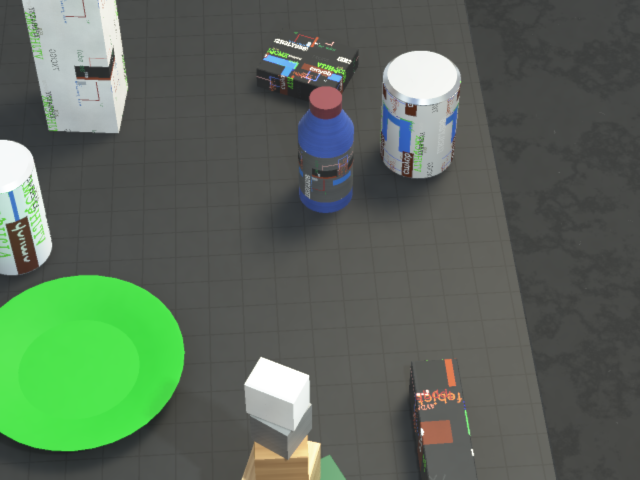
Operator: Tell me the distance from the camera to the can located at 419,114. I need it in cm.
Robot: about 138 cm
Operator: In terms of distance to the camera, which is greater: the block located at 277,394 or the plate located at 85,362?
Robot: the plate
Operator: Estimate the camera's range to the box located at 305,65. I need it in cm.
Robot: about 152 cm
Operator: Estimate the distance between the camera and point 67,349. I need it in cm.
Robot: about 132 cm
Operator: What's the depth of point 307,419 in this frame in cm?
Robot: about 111 cm
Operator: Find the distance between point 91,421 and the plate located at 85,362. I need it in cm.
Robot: about 7 cm
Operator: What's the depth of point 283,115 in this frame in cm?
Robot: about 151 cm
